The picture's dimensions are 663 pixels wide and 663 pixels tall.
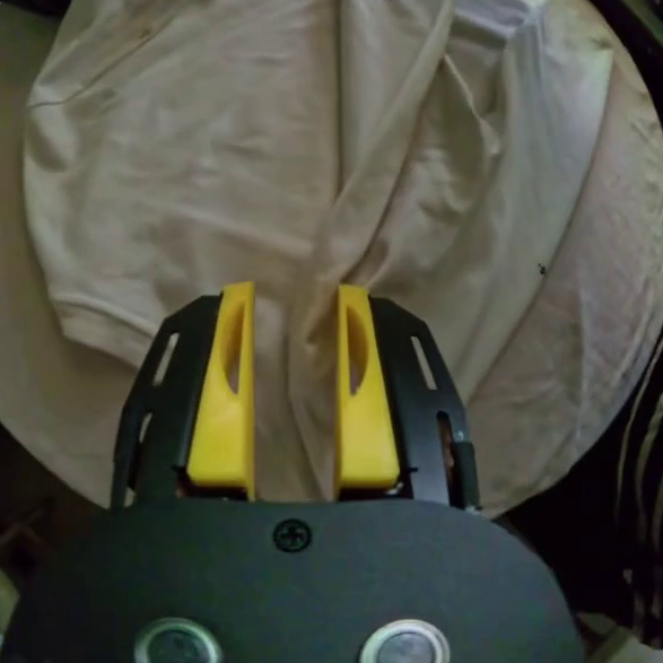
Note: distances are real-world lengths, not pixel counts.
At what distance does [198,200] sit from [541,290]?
234 mm

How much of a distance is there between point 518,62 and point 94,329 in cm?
38.5

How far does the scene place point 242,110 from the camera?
160 millimetres

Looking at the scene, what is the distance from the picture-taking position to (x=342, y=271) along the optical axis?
171 mm

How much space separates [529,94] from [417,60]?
110 mm

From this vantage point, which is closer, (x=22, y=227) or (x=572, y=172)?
(x=22, y=227)

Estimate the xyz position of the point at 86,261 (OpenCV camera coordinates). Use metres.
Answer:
(-0.137, -0.036, 0.141)

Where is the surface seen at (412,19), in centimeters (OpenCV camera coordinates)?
(7.6, -24.7, 17.3)

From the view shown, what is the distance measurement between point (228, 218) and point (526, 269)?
0.627 feet

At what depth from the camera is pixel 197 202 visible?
0.518 ft

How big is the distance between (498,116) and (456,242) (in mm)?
111

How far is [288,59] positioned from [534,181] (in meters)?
0.196

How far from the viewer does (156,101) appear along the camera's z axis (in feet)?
0.491

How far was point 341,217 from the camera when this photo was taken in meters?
0.166

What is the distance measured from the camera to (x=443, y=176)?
0.564 feet

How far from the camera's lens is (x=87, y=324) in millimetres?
139

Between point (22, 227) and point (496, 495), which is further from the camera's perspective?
point (496, 495)

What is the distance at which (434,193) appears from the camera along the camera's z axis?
17.1 centimetres

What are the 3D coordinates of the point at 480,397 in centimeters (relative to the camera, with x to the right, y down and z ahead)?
(9.7, 4.4, 19.4)

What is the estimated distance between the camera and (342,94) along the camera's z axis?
0.169 meters
